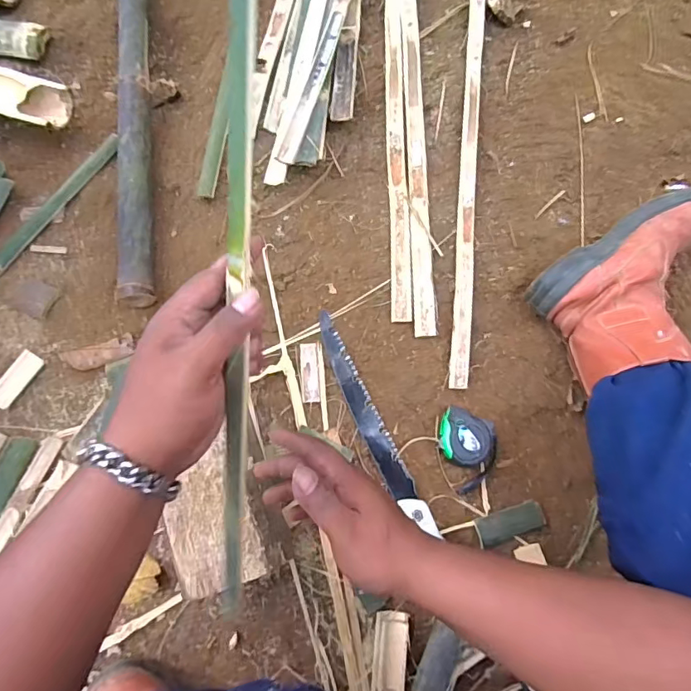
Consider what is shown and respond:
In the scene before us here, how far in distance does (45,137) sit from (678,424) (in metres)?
1.06

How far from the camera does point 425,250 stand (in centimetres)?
73.9

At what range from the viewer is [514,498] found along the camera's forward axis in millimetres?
668

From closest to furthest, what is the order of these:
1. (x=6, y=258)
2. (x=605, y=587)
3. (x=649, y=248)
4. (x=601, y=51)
1. (x=605, y=587)
2. (x=649, y=248)
3. (x=6, y=258)
4. (x=601, y=51)

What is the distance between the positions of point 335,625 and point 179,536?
23.8 centimetres

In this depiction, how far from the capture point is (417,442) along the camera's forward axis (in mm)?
684

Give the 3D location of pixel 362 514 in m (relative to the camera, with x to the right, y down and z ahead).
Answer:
(0.014, 0.118, 0.357)

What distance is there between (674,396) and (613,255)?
21.3 cm

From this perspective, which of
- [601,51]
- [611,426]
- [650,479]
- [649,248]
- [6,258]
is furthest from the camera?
[601,51]

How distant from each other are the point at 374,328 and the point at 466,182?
28.8 cm

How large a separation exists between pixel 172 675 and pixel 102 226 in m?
0.64

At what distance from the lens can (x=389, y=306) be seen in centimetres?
72.9

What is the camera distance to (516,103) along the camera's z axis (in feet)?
2.65

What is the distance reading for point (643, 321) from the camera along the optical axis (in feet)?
1.96

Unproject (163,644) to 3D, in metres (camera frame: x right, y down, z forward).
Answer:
(-0.224, 0.369, 0.652)

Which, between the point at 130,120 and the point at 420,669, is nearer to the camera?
the point at 420,669

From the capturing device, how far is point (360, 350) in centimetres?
71.4

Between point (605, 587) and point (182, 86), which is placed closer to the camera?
point (605, 587)

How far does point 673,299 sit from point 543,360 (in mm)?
232

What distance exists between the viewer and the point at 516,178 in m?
0.78

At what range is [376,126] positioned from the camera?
815 millimetres

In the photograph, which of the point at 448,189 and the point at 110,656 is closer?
the point at 110,656

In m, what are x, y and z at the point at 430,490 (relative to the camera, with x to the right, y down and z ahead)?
(0.117, 0.193, 0.673)
